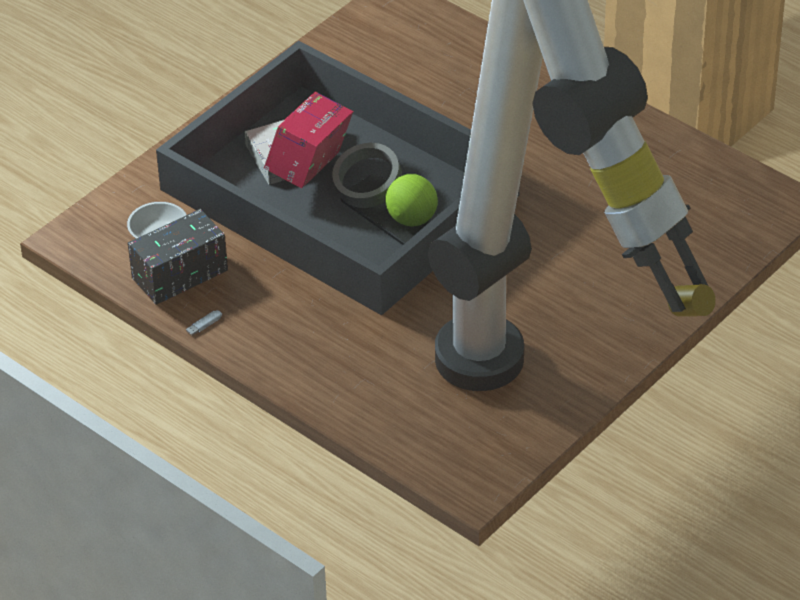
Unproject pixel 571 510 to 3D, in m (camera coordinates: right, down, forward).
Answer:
(0.280, 0.344, 4.497)

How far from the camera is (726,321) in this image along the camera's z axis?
188.98 inches

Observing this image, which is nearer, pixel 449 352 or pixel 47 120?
pixel 449 352

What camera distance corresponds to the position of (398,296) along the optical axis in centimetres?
366.5

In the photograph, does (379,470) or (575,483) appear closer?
(379,470)

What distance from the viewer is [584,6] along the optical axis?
9.985 feet

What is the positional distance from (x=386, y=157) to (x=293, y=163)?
5.56 inches

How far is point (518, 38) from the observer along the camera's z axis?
311.1 cm

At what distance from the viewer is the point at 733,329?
4.786 metres

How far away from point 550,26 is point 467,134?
0.763m

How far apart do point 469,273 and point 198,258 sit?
17.44 inches

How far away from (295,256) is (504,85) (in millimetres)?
623

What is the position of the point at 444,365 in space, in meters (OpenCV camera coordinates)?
(0.057, 0.084, 3.543)

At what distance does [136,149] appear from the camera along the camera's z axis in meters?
5.151

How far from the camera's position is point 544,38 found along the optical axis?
3051mm

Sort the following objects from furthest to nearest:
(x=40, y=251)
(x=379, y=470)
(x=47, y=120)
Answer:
1. (x=47, y=120)
2. (x=40, y=251)
3. (x=379, y=470)

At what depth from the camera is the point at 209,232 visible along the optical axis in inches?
144.60
